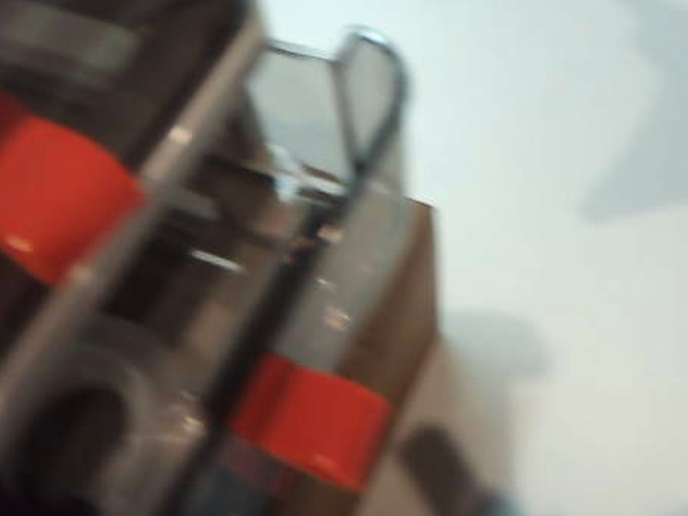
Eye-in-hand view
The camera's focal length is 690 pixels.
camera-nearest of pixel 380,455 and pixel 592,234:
Pixel 380,455.
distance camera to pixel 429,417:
282 mm.
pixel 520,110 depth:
362 mm.
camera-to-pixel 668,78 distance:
361 mm.
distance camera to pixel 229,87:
123 mm.
